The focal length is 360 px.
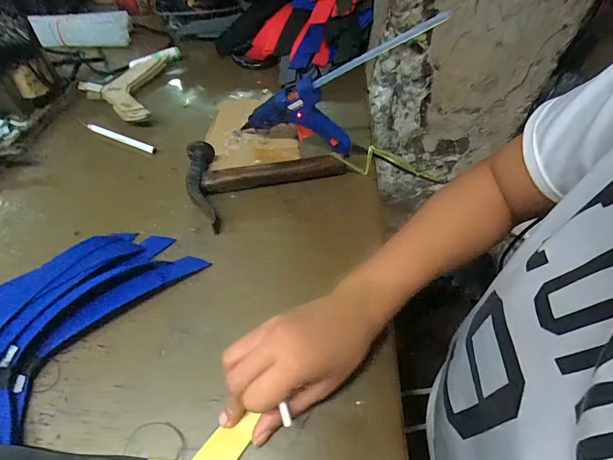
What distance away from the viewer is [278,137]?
479 millimetres

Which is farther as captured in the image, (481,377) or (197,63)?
(197,63)

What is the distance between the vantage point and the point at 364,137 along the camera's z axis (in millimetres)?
499

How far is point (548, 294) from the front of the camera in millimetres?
209

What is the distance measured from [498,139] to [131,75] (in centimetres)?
56.9

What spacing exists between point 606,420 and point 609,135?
0.173 metres

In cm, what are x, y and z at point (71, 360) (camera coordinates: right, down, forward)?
(-19.6, 10.9, 29.6)

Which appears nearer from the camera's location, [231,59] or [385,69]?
[385,69]

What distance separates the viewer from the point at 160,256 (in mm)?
363

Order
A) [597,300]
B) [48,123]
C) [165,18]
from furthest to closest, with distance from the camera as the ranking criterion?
1. [165,18]
2. [48,123]
3. [597,300]

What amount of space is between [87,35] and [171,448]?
703 mm

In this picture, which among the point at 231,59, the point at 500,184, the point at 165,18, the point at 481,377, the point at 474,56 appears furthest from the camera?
the point at 165,18

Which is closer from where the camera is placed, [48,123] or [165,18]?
[48,123]

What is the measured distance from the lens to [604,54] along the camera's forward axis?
41.9 centimetres

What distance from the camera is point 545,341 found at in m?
0.204

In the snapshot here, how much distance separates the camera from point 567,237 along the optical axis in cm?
21.1

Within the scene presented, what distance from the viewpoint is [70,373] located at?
0.290 metres

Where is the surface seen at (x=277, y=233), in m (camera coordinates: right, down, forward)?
(-0.032, 0.004, 0.390)

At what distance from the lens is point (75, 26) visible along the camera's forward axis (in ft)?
2.065

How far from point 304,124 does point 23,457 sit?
39.2 centimetres

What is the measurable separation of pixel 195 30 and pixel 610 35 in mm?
628

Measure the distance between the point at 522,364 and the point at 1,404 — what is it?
0.364 m

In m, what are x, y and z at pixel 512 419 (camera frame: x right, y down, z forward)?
(0.127, 0.116, 0.218)
